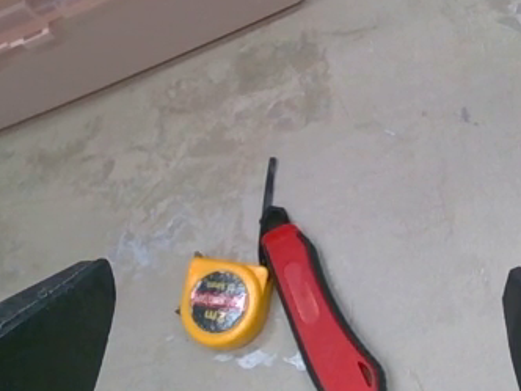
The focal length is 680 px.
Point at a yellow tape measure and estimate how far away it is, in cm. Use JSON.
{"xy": [223, 299], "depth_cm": 44.0}
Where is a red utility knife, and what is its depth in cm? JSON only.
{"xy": [344, 369], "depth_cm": 40.5}
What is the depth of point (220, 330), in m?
0.433
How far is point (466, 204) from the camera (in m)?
0.446
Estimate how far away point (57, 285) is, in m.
0.124
